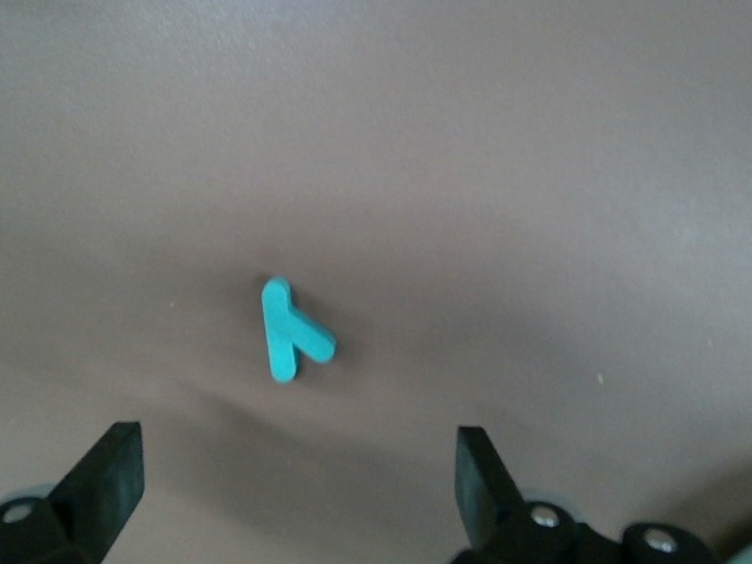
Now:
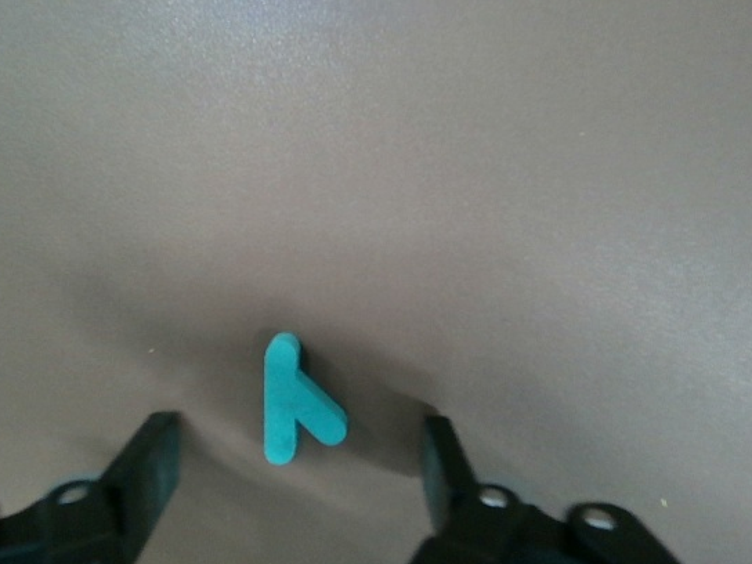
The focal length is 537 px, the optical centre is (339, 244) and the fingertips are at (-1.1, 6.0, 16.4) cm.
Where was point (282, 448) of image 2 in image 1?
[285, 367]
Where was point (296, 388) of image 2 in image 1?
[290, 319]
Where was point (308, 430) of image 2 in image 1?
[304, 351]
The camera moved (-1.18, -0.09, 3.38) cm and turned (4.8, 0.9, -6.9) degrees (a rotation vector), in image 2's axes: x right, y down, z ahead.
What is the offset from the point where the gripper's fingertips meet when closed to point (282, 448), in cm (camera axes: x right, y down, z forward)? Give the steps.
Match in image 1: (285, 367)
Lens distortion: small
With the camera's turn undone = (285, 367) rotated by (-4.8, -0.9, 6.9) degrees = (258, 407)
Shift in y = 407 - 448 = -41 px
Pixels from centre = 407 - 244 = 163 px
Depth = (focal length * move down - pixels from centre * move ahead) / shift = (537 * (-0.09) - 163 * 3.38) / (-41) = (-48.33 - 550.94) / (-41) = -599.27 / (-41) = 14.6 cm
Right of the camera = (x - centre x) * depth / focal length = (282 - 339) * 14.6 / 537 = -1.5 cm
Down from the camera = (y - centre y) * depth / focal length = (448 - 244) * 14.6 / 537 = 5.5 cm
Offset = (right, down, depth) - fingertips = (-1.5, 5.5, 14.6) - (-1.1, 6.0, 16.4) = (-0.4, -0.5, -1.8) cm
Would closing now pinch that exact spot? yes
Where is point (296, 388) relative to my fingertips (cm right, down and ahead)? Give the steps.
Match in image 1: (290, 319)
Lens distortion: small
With the camera's turn undone = (290, 319) rotated by (-4.8, -0.9, 6.9) degrees = (269, 358)
Shift in y = 358 - 388 = -30 px
Pixels from centre = 358 - 244 = 114 px
Depth = (focal length * move down - pixels from centre * move ahead) / shift = (537 * (-0.09) - 114 * 3.38) / (-30) = (-48.33 - 385.32) / (-30) = -433.65 / (-30) = 14.5 cm
Right of the camera = (x - centre x) * depth / focal length = (296 - 339) * 14.5 / 537 = -1.2 cm
Down from the camera = (y - centre y) * depth / focal length = (388 - 244) * 14.5 / 537 = 3.9 cm
Offset = (right, down, depth) - fingertips = (-1.2, 3.9, 14.5) - (-1.1, 6.0, 16.4) = (-0.1, -2.1, -1.9) cm
Would closing now pinch that exact spot? no
